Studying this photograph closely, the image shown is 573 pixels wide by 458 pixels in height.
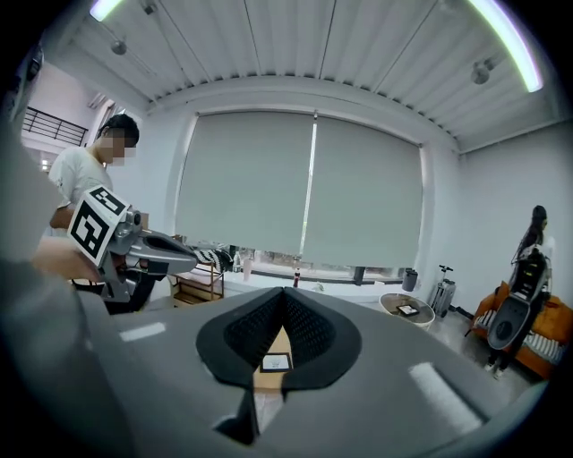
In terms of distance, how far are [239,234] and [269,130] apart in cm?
136.7

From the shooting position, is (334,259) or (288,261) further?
(288,261)

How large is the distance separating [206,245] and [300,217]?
1046 mm

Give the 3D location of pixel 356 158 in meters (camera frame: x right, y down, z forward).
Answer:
(0.885, -0.817, 1.482)

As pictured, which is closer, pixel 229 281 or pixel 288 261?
pixel 229 281

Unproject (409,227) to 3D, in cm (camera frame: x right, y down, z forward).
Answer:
(171.7, 4.8, 149.4)

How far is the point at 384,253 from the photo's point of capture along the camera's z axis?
1525mm

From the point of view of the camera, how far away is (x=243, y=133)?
1525 millimetres

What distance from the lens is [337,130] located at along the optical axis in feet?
4.83

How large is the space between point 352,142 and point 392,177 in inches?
27.86

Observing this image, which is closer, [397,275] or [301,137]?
[301,137]

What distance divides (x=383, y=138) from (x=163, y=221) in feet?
10.39

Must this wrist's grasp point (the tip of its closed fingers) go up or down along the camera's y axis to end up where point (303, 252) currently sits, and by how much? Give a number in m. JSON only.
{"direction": "down", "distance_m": 0.282}

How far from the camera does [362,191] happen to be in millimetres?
1501

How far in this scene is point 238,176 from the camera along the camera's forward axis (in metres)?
1.55

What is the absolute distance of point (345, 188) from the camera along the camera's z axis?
1507 mm

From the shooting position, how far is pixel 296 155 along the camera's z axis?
1.51 meters

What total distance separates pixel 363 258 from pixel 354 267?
0.25 m

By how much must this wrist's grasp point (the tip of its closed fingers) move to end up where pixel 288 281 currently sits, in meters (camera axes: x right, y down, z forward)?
(0.044, 0.660, 1.505)

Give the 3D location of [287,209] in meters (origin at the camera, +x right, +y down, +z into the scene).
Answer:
(0.024, -0.166, 1.545)

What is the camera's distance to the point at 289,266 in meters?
1.75

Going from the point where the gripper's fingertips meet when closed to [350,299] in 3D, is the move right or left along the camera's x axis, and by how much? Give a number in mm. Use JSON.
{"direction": "right", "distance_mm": 749}

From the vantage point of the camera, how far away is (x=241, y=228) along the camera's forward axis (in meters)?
1.58

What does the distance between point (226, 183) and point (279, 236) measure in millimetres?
928

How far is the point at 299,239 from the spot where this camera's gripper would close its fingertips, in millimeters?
1463
